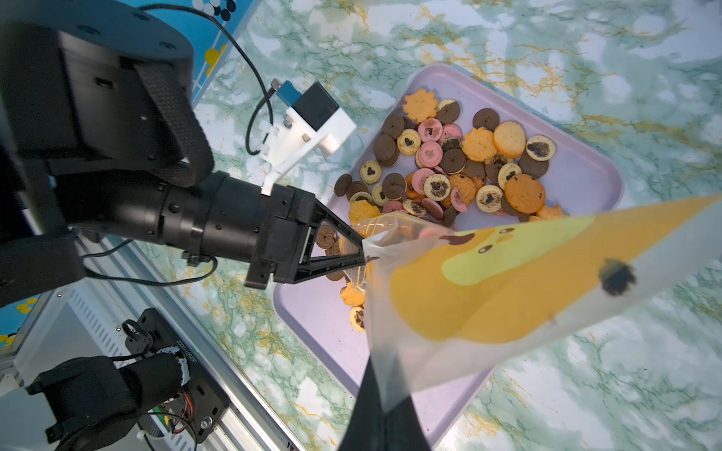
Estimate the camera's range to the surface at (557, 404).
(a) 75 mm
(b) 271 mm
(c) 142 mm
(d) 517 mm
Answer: b
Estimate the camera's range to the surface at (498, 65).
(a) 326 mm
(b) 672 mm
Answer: a
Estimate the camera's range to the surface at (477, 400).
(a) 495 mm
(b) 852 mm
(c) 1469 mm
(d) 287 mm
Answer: d
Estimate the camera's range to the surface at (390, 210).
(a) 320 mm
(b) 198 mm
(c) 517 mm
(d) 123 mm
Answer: a
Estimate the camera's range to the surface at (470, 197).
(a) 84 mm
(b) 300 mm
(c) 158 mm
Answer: b
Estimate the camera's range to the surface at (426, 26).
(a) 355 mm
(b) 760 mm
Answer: a
